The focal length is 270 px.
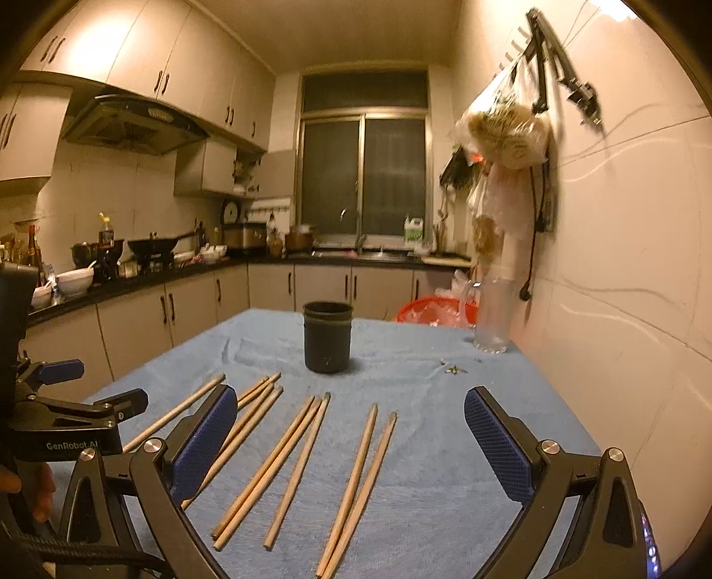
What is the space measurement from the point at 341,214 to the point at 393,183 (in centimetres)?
50.2

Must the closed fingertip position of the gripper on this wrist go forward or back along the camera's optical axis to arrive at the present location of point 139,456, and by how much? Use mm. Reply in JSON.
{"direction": "back", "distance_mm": 74}

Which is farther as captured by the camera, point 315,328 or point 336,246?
point 336,246

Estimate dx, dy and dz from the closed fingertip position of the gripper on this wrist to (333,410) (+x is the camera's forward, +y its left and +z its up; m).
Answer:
(0.199, 0.024, -0.093)

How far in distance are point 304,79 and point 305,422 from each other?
2798 millimetres

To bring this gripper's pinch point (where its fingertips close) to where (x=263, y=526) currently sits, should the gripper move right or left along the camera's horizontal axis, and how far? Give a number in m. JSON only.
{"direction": "left", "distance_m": 0.071}

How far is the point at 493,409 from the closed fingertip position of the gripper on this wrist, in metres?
0.067

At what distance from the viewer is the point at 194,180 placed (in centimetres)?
146.4

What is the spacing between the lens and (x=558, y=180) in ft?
1.566

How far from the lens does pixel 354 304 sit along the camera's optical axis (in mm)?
1677

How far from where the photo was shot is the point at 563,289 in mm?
497

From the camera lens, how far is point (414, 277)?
5.107ft

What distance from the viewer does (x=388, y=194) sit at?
2075mm

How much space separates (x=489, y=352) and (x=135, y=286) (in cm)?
123.6

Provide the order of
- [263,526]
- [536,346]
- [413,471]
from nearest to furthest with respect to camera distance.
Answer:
[263,526]
[413,471]
[536,346]

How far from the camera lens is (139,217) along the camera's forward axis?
4.142 ft

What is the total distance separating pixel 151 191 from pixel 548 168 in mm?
2036

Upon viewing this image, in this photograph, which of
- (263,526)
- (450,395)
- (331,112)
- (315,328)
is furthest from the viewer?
(331,112)

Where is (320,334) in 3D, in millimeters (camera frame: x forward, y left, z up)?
(408, 47, -39)

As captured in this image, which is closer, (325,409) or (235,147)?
(325,409)

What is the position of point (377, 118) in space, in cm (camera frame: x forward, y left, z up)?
(190.5, -22.3, 161.0)

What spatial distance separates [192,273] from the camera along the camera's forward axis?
1.229 m

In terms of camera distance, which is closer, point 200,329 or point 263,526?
point 263,526

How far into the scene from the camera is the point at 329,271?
65.00 inches

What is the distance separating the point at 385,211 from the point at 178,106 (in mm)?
1715

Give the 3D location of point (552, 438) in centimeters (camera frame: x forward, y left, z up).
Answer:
(24.1, -24.9, -16.2)

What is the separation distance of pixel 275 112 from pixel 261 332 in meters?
2.326
